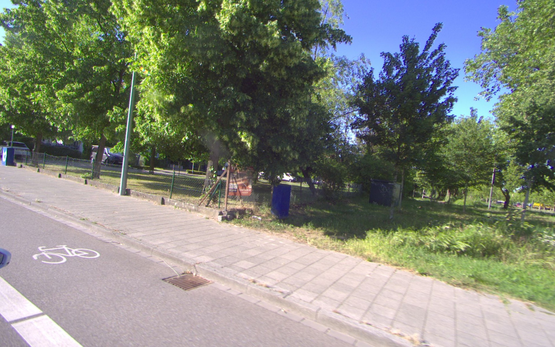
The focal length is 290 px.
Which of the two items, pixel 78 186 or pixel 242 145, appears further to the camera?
pixel 78 186

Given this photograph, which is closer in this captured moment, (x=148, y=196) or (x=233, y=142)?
(x=233, y=142)

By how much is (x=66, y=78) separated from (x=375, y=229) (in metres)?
12.8

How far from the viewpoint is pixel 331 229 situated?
25.7ft

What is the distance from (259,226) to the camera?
23.8 feet

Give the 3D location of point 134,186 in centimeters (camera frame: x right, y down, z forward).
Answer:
(-603, 21, 1191)

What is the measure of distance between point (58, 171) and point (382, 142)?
17263mm

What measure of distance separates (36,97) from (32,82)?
1231mm

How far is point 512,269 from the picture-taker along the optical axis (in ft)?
17.9

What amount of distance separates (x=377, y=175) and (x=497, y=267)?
21.2 m

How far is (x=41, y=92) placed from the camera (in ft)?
34.8

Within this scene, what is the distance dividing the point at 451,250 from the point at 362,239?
1.95 m

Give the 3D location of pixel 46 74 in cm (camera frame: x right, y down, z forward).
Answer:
(-912, -403, 1119)

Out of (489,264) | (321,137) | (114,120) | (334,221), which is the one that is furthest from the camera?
(114,120)

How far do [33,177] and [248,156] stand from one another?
10807 mm

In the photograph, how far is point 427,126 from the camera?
815 cm

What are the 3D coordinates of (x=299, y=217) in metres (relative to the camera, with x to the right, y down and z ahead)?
(0.64, 1.09, 9.01)

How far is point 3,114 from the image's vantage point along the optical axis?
1481 centimetres

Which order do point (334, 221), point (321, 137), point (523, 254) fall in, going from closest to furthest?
1. point (523, 254)
2. point (321, 137)
3. point (334, 221)

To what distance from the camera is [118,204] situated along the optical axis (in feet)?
27.1

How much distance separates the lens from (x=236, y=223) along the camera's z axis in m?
7.38

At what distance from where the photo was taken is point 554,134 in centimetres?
1037

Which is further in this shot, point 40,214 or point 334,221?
point 334,221
